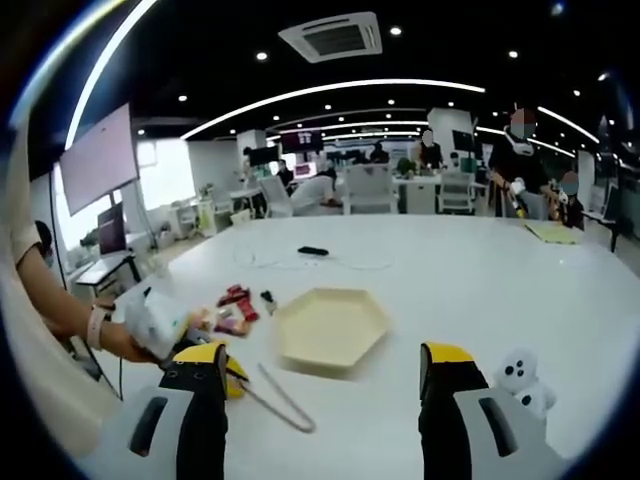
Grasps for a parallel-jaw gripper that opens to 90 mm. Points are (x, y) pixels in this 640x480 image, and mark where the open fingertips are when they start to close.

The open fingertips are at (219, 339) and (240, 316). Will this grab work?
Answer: Yes

